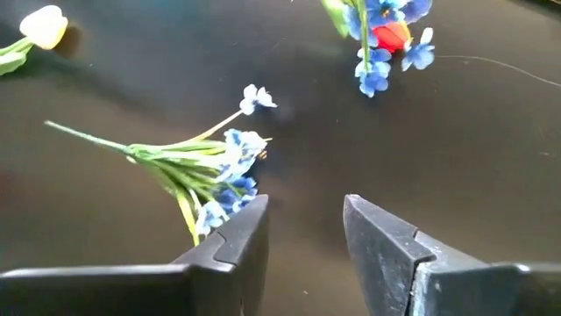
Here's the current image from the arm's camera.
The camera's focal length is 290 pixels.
offset from gripper axis to the cream tulip @ (44, 25) (inches): 11.5 to the left, 3.4 up
the cream tulip @ (44, 25) depth along approach from fingertips (inches): 10.5
